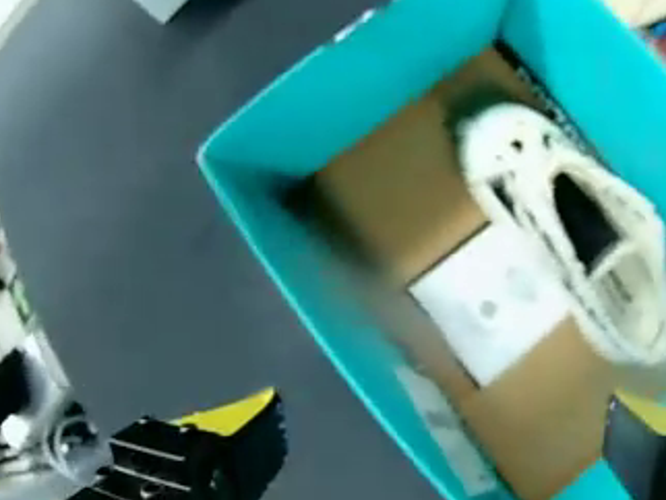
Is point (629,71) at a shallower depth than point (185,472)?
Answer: no
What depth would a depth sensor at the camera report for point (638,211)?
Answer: approx. 25.5 centimeters
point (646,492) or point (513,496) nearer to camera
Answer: point (646,492)
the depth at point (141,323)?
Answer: approx. 45.6 centimeters
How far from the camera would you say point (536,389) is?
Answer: approx. 34.9 centimeters
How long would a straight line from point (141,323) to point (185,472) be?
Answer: approx. 42.9 centimeters
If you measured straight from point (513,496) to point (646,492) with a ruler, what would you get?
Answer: approx. 31.9 centimeters
